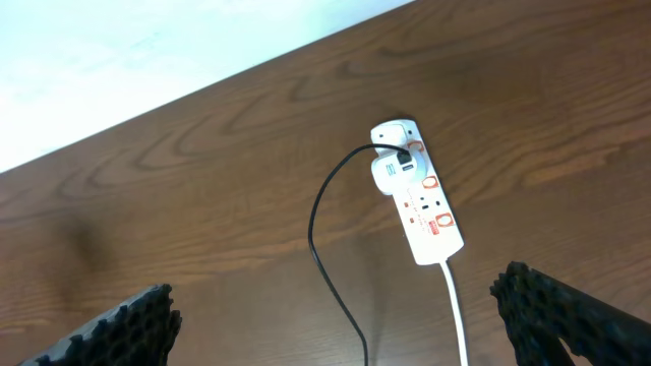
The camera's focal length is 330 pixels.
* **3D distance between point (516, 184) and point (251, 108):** 44 centimetres
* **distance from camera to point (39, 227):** 66 centimetres
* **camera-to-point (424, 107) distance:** 51 centimetres
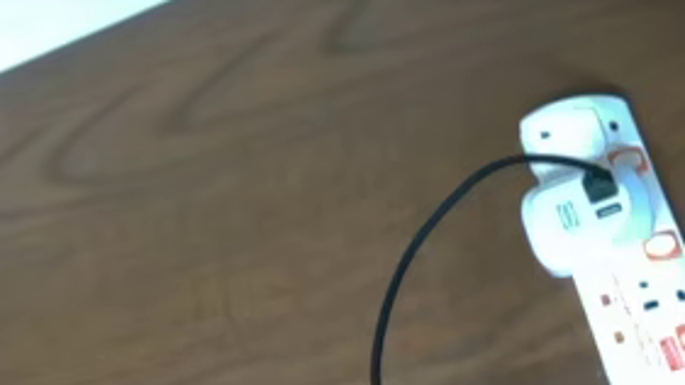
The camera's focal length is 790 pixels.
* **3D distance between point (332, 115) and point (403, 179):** 7 centimetres
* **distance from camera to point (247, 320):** 54 centimetres
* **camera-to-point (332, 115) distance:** 57 centimetres
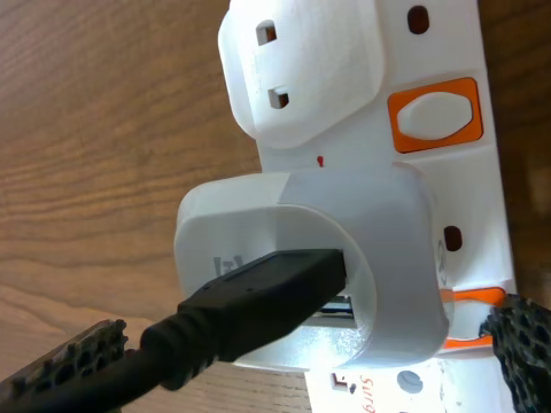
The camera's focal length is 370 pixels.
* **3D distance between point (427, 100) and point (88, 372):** 10 centimetres
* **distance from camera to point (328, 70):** 10 centimetres
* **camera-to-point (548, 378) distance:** 8 centimetres
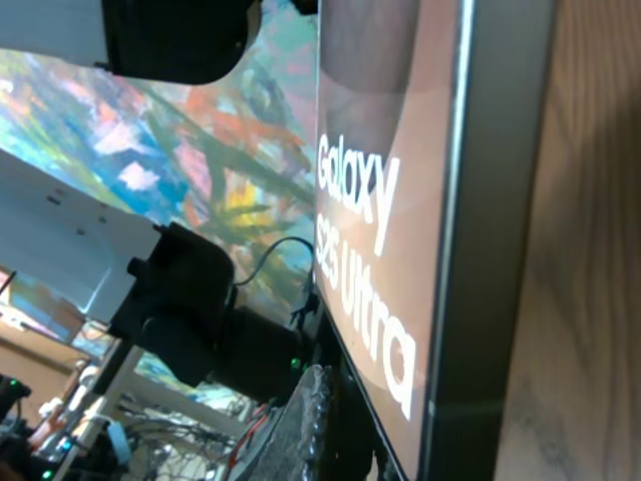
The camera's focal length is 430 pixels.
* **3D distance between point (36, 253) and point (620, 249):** 32 centimetres
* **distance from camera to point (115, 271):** 28 centimetres
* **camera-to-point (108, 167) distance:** 128 centimetres
